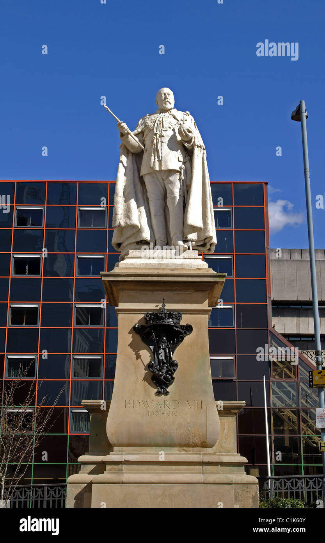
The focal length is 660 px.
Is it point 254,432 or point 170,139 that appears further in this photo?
point 254,432

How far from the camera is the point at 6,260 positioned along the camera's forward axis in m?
45.6

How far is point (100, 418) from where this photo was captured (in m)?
11.1

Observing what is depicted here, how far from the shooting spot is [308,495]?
39094 mm

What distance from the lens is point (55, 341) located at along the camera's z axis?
4359 centimetres

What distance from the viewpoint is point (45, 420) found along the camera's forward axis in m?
40.5

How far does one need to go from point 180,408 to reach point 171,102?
5.65 meters

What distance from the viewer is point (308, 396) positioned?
4319 centimetres

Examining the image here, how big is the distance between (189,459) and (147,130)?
5.89 meters

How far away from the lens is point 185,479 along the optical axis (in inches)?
377

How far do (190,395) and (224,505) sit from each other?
1.71 metres

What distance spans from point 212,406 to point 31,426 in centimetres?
3164

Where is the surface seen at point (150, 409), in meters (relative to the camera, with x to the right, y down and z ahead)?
(-0.19, 2.14, 10.24)

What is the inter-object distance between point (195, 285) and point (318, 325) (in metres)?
9.51

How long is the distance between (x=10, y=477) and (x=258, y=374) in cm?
1698

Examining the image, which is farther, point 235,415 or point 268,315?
point 268,315

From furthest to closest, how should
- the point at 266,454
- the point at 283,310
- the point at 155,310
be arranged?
the point at 283,310 → the point at 266,454 → the point at 155,310

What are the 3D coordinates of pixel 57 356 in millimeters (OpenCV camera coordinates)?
(-6848, 5537, 43188)

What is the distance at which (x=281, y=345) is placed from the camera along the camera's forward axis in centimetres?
4450

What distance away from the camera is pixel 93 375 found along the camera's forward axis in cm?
4291

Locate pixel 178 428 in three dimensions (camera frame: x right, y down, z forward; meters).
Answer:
(0.24, 2.41, 10.14)
